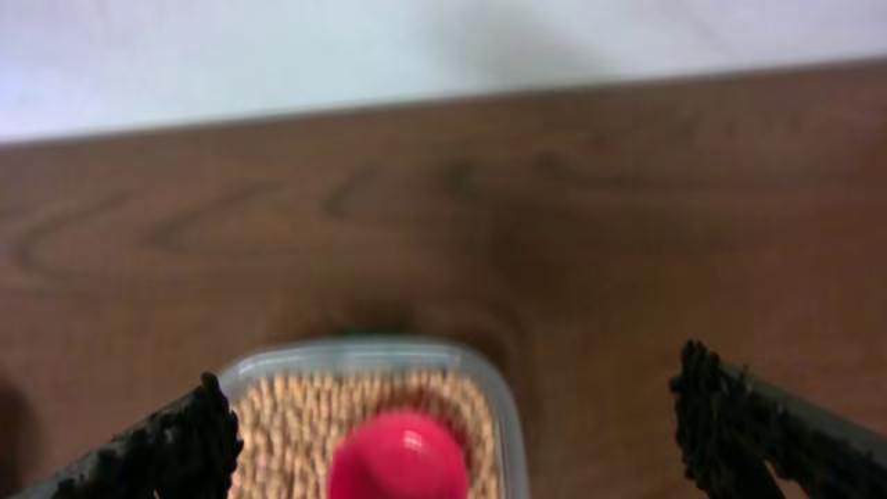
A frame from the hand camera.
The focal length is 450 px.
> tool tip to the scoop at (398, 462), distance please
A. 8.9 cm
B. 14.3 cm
B
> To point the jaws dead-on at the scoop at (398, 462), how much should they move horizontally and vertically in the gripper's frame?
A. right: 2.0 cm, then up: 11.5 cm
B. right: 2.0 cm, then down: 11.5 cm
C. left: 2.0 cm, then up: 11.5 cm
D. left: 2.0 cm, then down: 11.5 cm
D
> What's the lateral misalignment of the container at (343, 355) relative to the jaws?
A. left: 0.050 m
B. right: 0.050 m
A
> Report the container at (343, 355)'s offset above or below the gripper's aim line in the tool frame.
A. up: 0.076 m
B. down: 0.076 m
B
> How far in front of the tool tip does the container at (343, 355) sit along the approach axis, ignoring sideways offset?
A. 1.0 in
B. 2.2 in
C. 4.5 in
C
